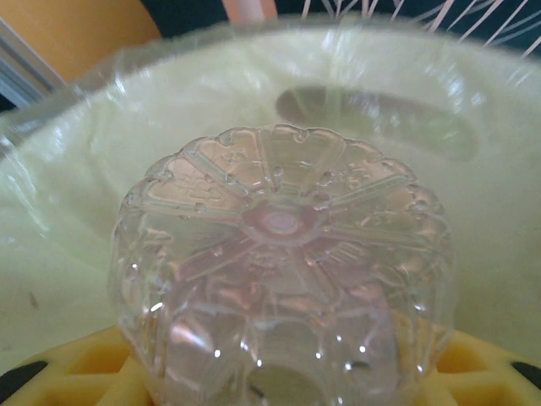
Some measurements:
**Question:** How far does the surface at x=71, y=243 lie from the point of view of this shot?
**Answer:** 169 mm

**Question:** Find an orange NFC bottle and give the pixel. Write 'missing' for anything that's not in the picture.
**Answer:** missing

**Question:** For the log: distance between the surface at x=298, y=244 and the surface at x=510, y=146?
**Answer:** 88 mm

**Question:** pale-yellow bag visible? (yes/no)
**Answer:** yes

